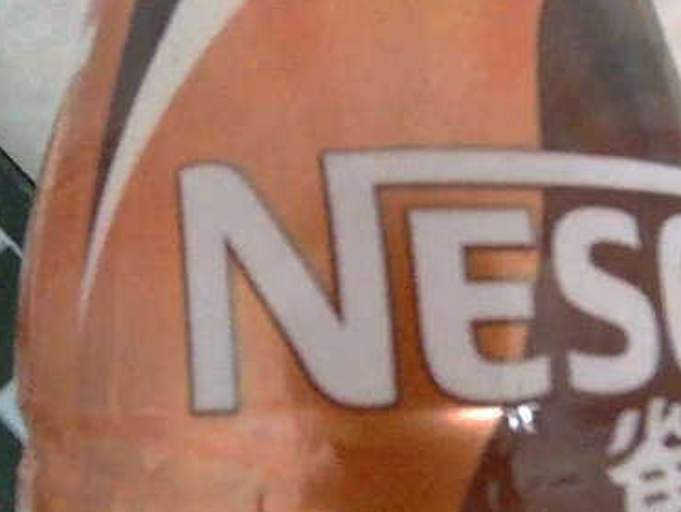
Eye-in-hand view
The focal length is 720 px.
Q1. Depth to the orange Nescafe bottle located at (404, 362), please.
1) 5 centimeters
2) 14 centimeters
3) 9 centimeters
4) 3 centimeters
A1. 1)

Q2. the camera and point (134, 380) less than 12 centimeters apart?
1) Yes
2) No
A2. 1)

Q3. the depth at point (63, 509)?
1) 4 centimeters
2) 6 centimeters
A3. 2)

Q4. Where along the depth axis is point (153, 138), counting from the camera?
1) 4 centimeters
2) 10 centimeters
3) 2 centimeters
4) 6 centimeters
A4. 4)

Q5. Give an estimate of the distance between point (134, 380) and point (357, 4).
1) 2 centimeters
2) 4 centimeters
A5. 2)

Q6. Not the pixel distance, the real one: how far is point (90, 333) from the orange Nescafe bottle located at (404, 362)? Round it.
A6. 3 centimeters.

Q7. Guess how far point (83, 371) is from the lens.
1) 9 centimeters
2) 4 centimeters
3) 3 centimeters
4) 6 centimeters
A7. 4)

Q8. Camera-to-point (357, 4) range?
1) 6 centimeters
2) 4 centimeters
A8. 1)

